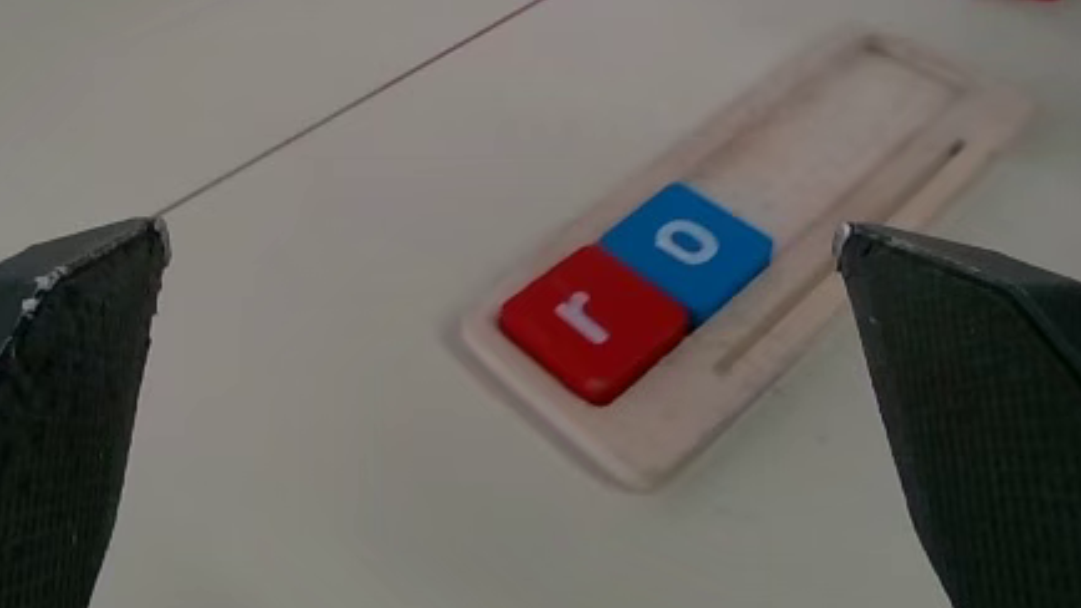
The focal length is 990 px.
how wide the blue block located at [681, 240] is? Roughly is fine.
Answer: Roughly 29 millimetres.
